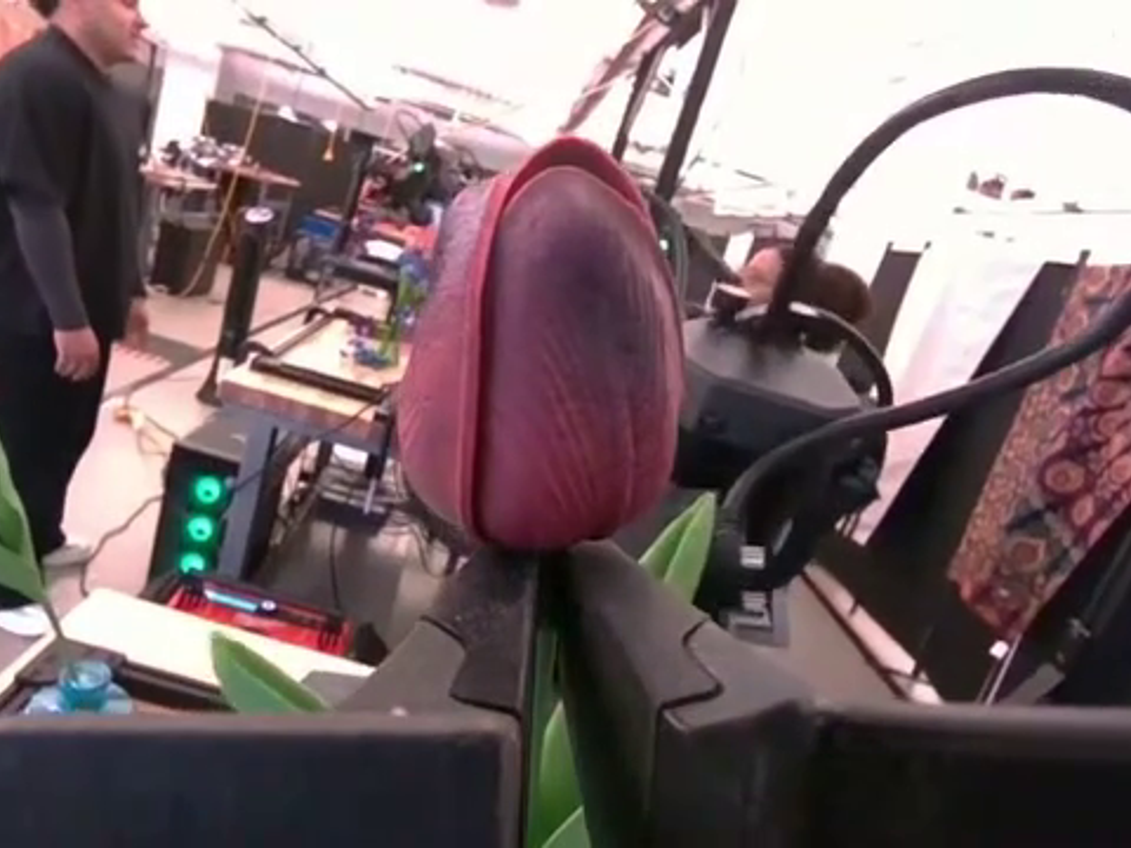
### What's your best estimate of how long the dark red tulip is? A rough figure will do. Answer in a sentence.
The physical length of the dark red tulip comes to roughly 53 millimetres.

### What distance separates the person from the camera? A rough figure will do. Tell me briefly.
The person is at a depth of 1574 millimetres.

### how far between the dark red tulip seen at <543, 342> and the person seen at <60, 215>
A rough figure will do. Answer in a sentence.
The direct distance between the dark red tulip and the person works out to 1774 millimetres.

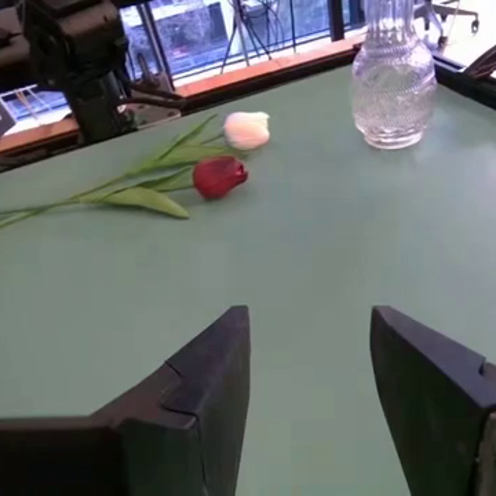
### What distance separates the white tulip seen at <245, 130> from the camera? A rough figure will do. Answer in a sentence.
The white tulip seen at <245, 130> is at a depth of 431 millimetres.

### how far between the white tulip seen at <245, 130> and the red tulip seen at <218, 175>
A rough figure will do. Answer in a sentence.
The direct distance between the white tulip seen at <245, 130> and the red tulip seen at <218, 175> works out to 79 millimetres.

